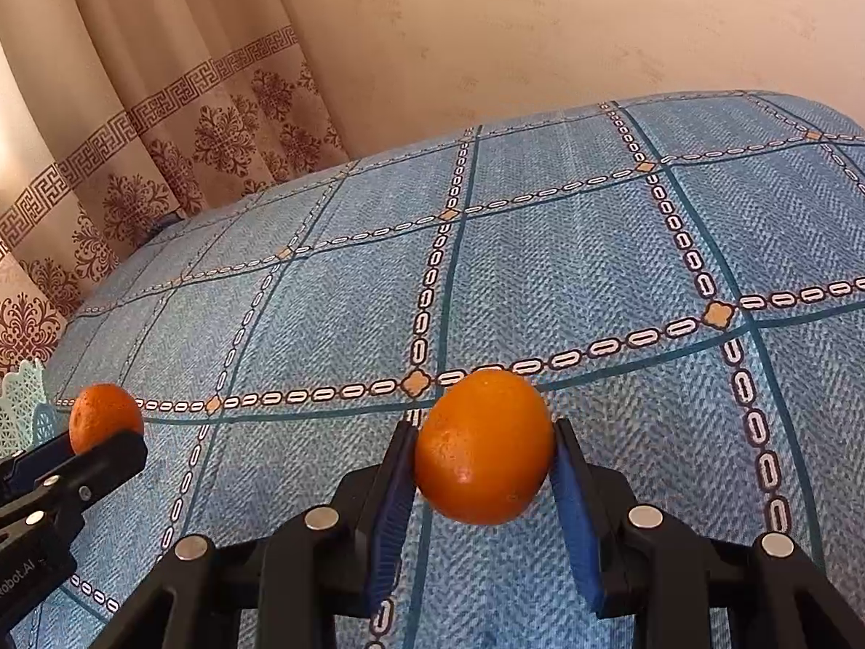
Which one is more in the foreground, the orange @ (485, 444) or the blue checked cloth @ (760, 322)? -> the orange
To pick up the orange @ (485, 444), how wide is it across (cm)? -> 3.3 centimetres
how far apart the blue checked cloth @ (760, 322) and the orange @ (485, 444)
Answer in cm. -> 11.9 centimetres
